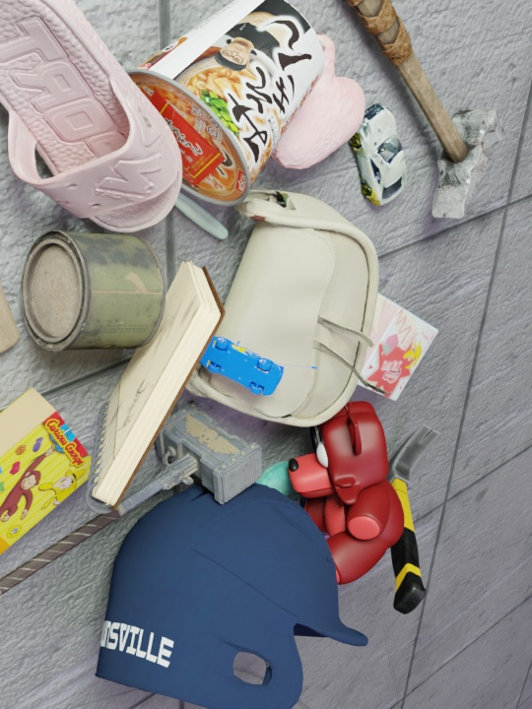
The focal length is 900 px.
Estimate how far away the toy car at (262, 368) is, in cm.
81.3
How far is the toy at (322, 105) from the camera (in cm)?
77.4
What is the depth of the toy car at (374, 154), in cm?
88.4
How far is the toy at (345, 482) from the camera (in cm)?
98.7
